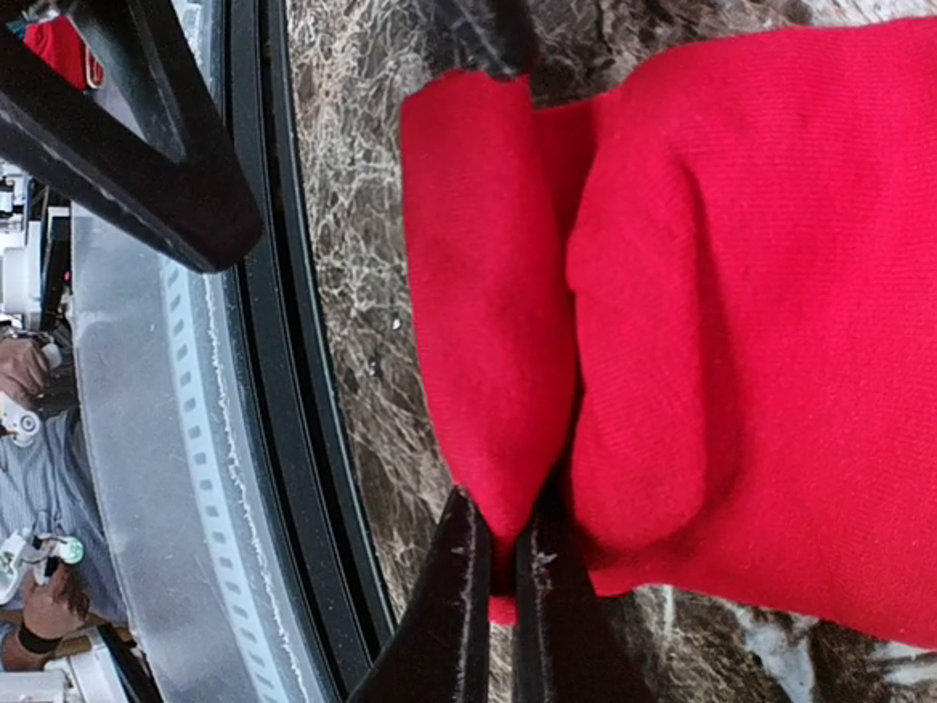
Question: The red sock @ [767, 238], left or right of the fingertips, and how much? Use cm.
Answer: My estimate is 3.0 centimetres right.

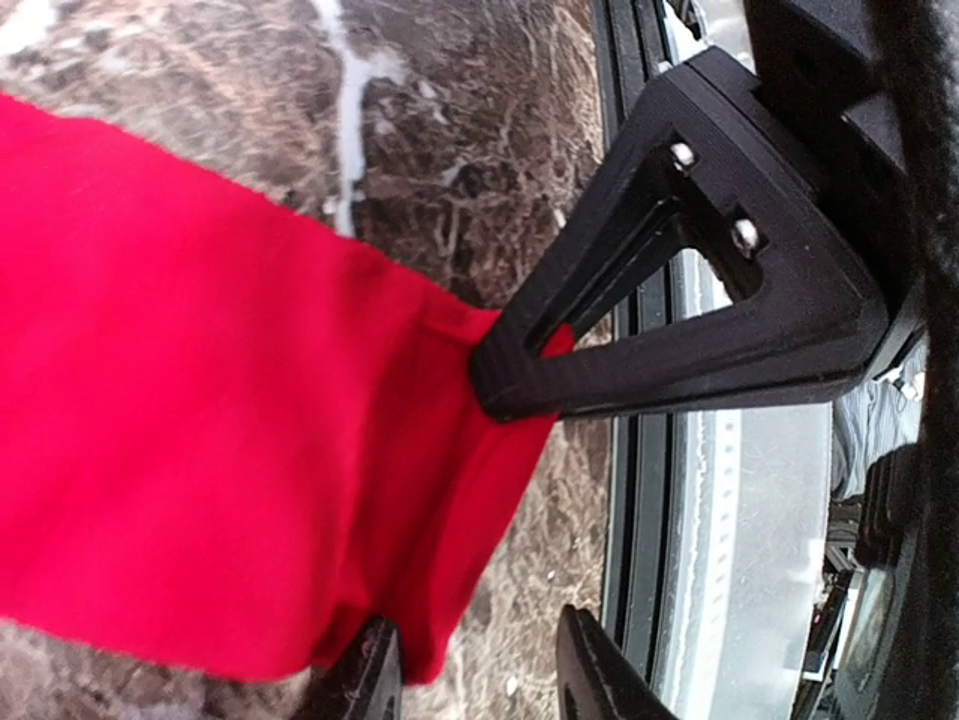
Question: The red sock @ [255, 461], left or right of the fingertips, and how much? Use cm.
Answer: My estimate is 3.7 centimetres left.

